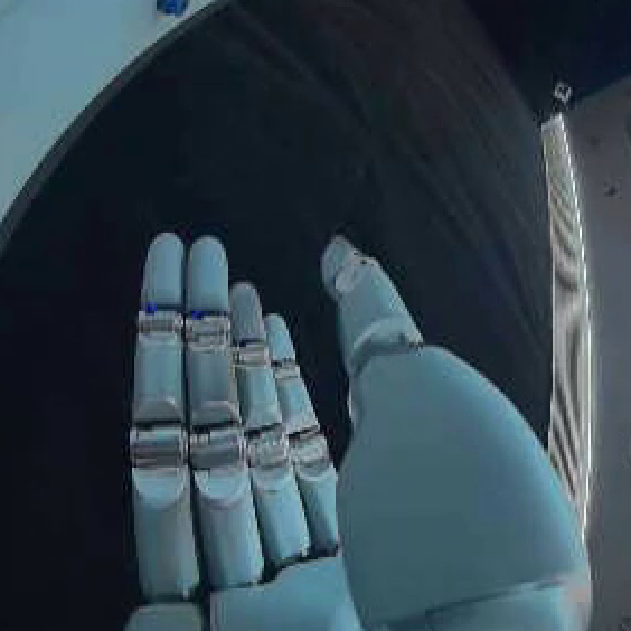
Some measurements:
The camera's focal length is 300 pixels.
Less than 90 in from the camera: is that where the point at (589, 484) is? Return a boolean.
True
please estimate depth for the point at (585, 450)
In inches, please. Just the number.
43.5
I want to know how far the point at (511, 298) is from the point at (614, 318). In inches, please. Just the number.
32.2
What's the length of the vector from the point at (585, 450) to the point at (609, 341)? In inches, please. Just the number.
21.0
